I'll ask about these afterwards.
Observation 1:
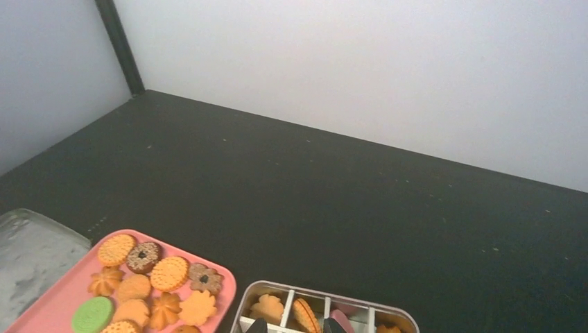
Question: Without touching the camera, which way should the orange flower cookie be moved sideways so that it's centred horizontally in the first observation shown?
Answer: Right.

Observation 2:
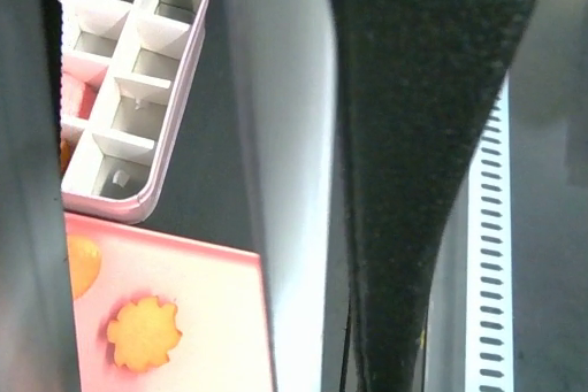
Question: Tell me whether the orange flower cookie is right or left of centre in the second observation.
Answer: Left.

